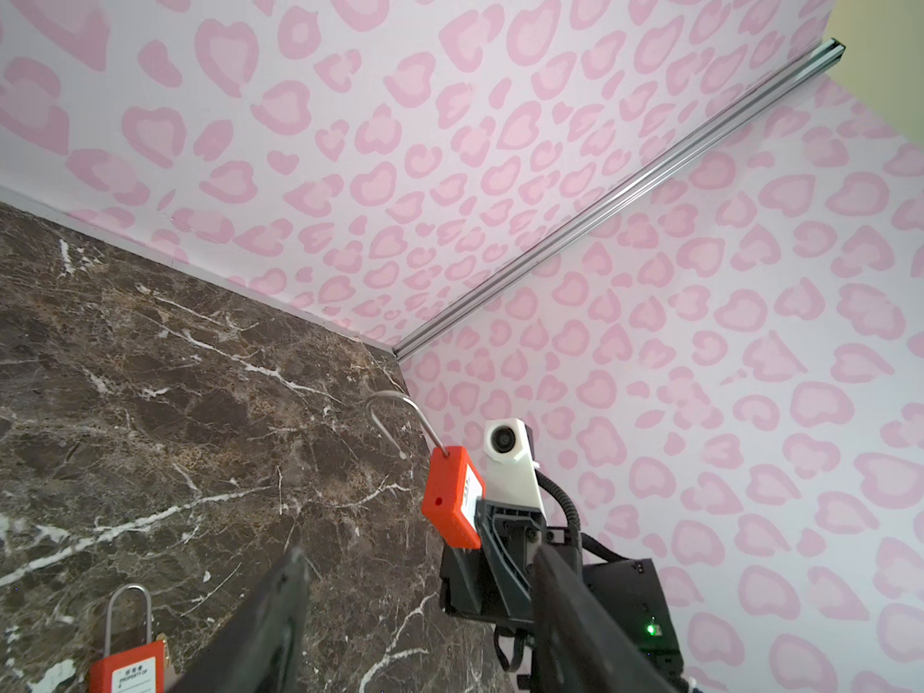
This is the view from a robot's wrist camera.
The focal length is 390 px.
Operator: Would a move to the left bring the gripper in line with the padlock at pixel (144, 658)?
Robot: yes
Operator: how far till the fingertips are even with the padlock at pixel (144, 658)
Use mm.
Robot: 94 mm
Operator: To aim the TCP right at the padlock at pixel (144, 658), is that up or down in the image?
Robot: down
